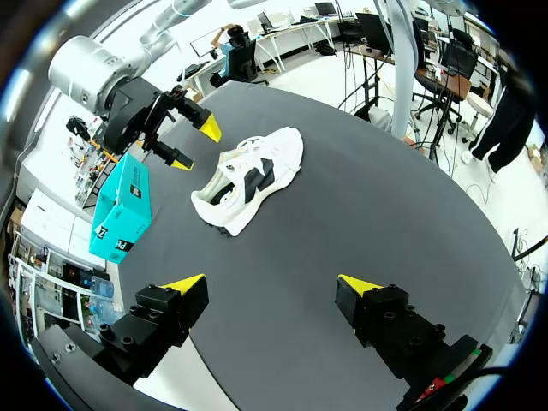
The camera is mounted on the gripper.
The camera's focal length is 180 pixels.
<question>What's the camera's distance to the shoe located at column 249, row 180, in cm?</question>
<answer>Roughly 33.3 cm from the viewpoint.</answer>
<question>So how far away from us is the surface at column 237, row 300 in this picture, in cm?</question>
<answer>Roughly 31.4 cm from the viewpoint.</answer>
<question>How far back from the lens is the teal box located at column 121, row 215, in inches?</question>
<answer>About 16.9 in from the camera.</answer>
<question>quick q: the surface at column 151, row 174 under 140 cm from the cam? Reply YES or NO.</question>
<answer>YES</answer>
